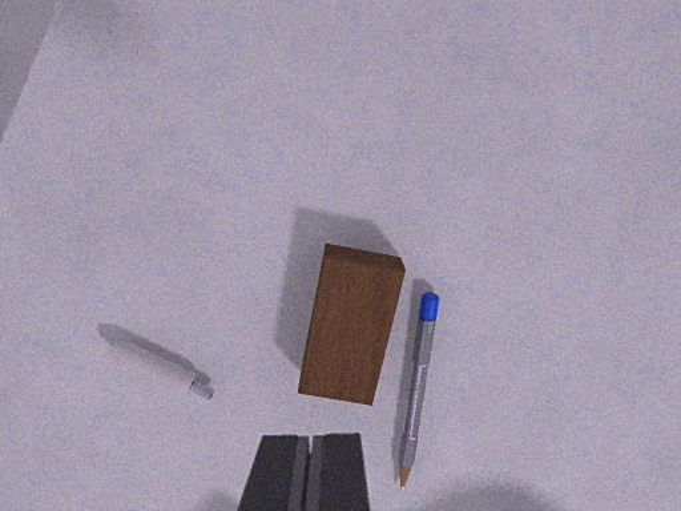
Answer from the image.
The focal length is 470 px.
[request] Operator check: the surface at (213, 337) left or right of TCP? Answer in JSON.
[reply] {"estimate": "left"}
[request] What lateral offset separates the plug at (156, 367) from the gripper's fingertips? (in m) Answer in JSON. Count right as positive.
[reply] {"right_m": -0.077}
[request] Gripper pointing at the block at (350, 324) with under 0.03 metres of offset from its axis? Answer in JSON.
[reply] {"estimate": true}
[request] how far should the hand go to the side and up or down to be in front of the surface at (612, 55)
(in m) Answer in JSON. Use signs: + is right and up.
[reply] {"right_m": 0.109, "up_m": 0.091}
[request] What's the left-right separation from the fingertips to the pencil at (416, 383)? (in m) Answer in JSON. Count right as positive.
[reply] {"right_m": 0.039}
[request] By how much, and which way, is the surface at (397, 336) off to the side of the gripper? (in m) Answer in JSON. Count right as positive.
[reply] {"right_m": 0.030}
